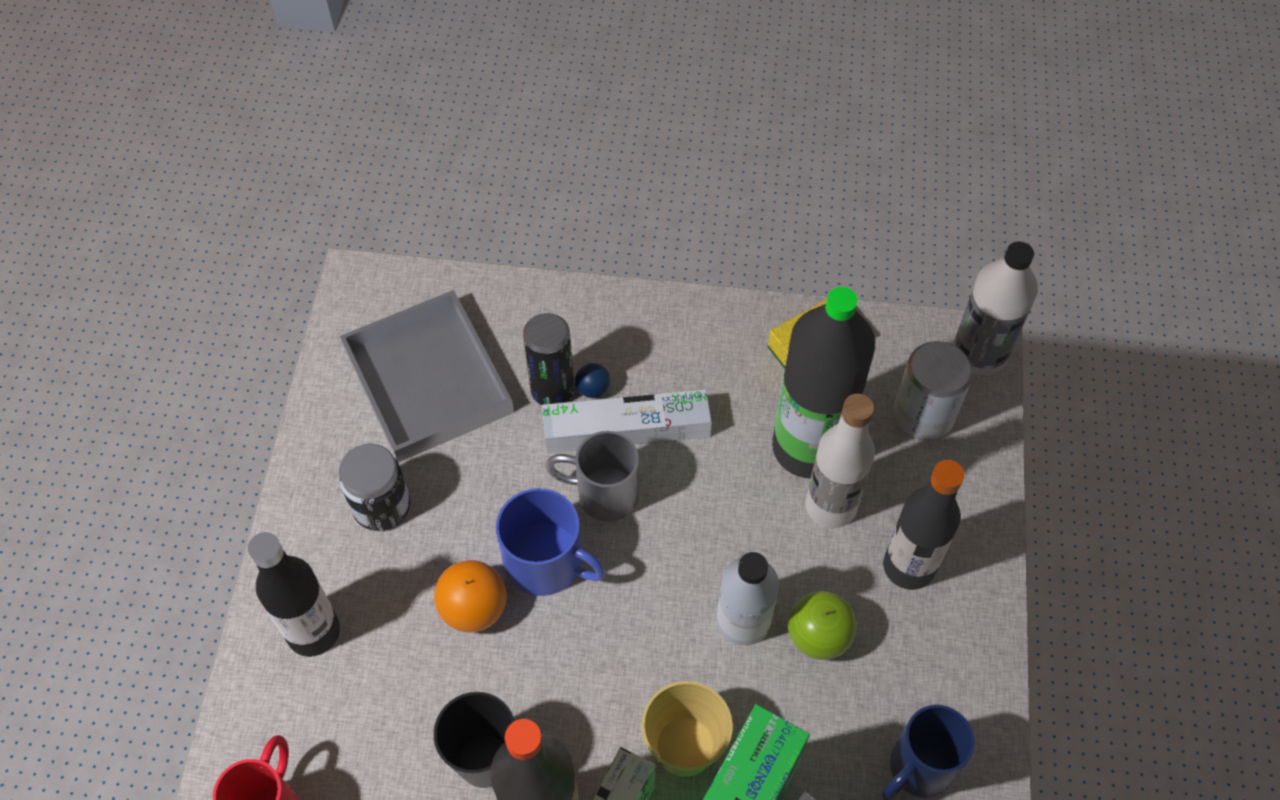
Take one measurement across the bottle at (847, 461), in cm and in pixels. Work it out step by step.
Actual span: about 5.8 cm
Endpoints: (817, 454), (870, 467)
Span in the image = sqrt((870 - 817)^2 + (467 - 454)^2) = 55 px
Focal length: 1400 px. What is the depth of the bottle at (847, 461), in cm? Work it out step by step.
Depth = focal length * actual span / span in the image = 1400 * 5.8 / 55 = 147.6 cm
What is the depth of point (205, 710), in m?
1.49
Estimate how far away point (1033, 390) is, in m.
2.72
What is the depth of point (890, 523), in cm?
160.2
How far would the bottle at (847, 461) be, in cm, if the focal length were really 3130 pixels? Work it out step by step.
Depth = focal length * actual span / span in the image = 3130 * 5.8 / 55 = 330.1 cm
